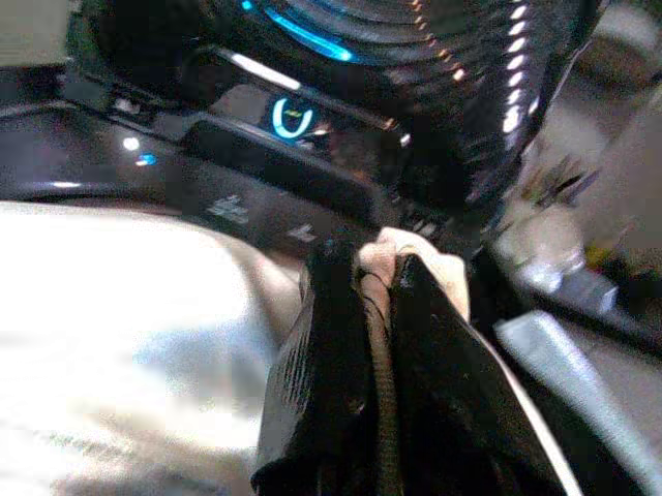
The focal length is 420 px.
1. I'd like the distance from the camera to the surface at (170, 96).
37.6 cm
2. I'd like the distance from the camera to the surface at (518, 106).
37.9 cm
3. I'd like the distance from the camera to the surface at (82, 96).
37.4 cm
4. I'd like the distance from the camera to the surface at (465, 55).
37.2 cm
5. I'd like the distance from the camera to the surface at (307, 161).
40.1 cm
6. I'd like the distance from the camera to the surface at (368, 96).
38.1 cm
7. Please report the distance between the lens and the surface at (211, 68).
36.9 cm
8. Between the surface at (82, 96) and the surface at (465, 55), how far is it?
34.5 cm
